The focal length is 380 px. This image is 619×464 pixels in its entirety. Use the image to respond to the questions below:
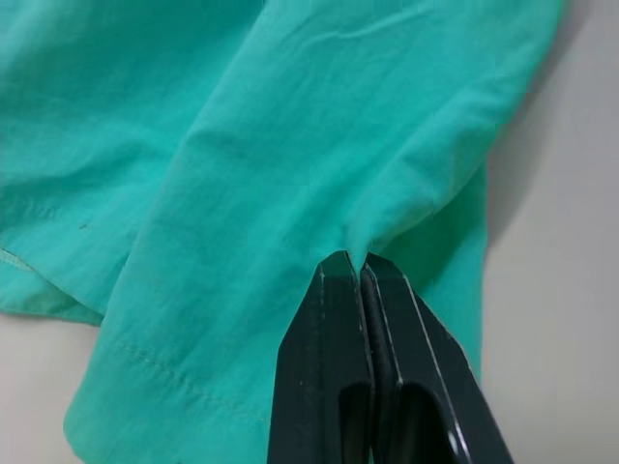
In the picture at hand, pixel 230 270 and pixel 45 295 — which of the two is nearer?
pixel 230 270

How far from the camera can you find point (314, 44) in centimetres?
10.1

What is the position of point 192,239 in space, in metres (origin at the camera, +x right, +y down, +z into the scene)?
(-0.031, 0.002, 0.101)

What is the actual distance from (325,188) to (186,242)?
0.040 meters

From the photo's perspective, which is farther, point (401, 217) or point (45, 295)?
point (45, 295)

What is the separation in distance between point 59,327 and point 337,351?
14.1cm

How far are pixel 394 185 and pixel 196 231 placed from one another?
0.052 meters

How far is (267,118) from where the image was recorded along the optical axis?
0.103 metres

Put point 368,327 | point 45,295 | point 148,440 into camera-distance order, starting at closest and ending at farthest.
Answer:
point 368,327 < point 148,440 < point 45,295

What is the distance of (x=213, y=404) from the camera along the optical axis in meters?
0.097

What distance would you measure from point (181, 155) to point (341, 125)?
4.4cm

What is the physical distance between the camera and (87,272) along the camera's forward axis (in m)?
0.120

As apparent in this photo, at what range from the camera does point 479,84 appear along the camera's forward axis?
94 millimetres

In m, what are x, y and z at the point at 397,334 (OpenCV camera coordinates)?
(0.014, 0.017, 0.063)

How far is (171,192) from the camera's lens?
102 mm

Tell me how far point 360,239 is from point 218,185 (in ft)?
0.135

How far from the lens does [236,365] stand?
9.8cm

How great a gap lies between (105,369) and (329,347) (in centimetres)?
6.8

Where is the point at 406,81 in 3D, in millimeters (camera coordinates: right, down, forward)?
(26, -40, 102)

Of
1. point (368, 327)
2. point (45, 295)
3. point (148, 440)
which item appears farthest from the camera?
point (45, 295)

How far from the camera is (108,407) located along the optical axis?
3.80 inches

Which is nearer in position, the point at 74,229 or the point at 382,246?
the point at 382,246

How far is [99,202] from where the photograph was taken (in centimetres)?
13.0
